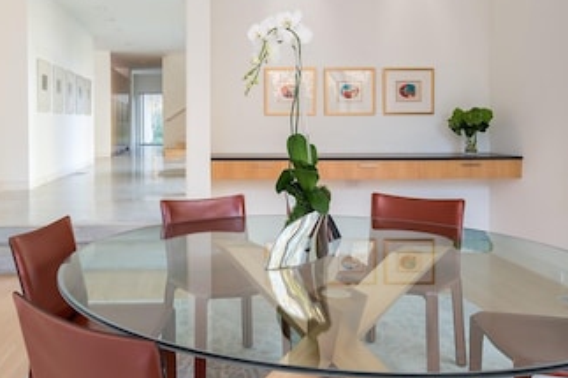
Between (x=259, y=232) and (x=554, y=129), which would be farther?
(x=554, y=129)

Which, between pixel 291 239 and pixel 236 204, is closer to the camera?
pixel 291 239

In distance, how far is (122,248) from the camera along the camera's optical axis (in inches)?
92.4

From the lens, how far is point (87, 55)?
11.3 meters

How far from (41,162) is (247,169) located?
482 cm

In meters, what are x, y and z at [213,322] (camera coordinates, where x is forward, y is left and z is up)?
(1.56, 0.19, -0.35)

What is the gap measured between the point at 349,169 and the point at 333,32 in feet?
4.29

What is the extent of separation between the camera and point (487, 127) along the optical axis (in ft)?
17.1

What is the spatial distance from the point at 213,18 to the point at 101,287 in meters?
3.59

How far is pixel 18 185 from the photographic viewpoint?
291 inches

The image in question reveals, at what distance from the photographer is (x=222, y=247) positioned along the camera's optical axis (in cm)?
242

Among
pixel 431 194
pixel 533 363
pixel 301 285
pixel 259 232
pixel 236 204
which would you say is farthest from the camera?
pixel 431 194

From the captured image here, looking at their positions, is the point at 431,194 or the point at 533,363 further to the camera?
the point at 431,194

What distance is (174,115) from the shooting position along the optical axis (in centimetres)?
1528

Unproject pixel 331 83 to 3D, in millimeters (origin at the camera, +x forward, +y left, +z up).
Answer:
(5119, -402, 933)

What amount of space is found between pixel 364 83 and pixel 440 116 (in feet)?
2.46

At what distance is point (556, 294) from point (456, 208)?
1109 mm

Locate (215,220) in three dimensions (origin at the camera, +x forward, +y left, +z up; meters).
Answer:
(3.02, 0.36, -0.16)

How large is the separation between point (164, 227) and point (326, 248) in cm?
86

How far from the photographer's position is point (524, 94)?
4776 millimetres

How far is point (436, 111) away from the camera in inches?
209

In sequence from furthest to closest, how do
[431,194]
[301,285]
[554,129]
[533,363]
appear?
[431,194] → [554,129] → [301,285] → [533,363]

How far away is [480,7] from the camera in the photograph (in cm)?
523
